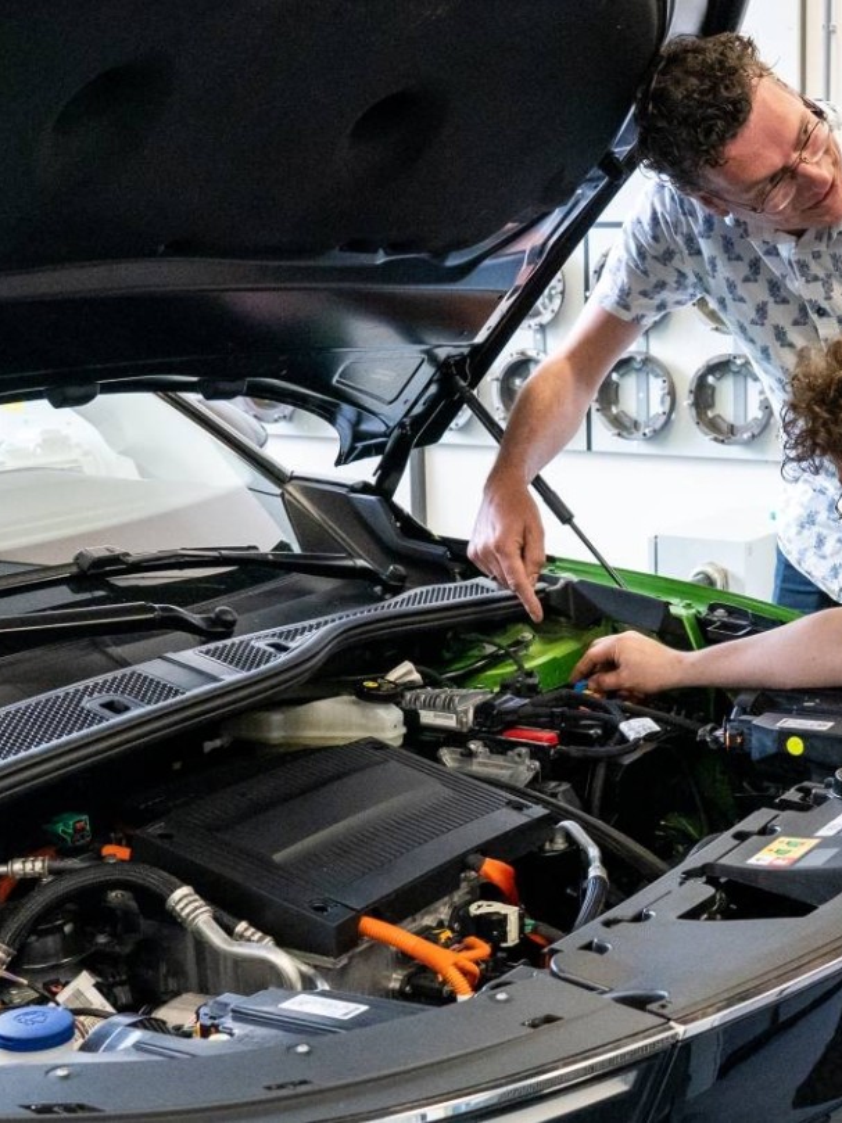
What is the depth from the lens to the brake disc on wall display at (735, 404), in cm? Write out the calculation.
Edges: (730, 353), (730, 445)
Physical span parallel to the image plane ~ 25.8 cm
Span in pixels = 445 - 353 = 92 px
Focal length ~ 1880 px
Depth = focal length * physical span / span in pixels = 1880 * 25.8 / 92 = 527.2 cm
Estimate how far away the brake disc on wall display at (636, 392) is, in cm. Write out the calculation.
Edges: (636, 353), (636, 442)
Physical span parallel to the image plane ~ 25.7 cm
Span in pixels = 442 - 353 = 89 px
Depth = focal length * physical span / span in pixels = 1880 * 25.7 / 89 = 542.9 cm
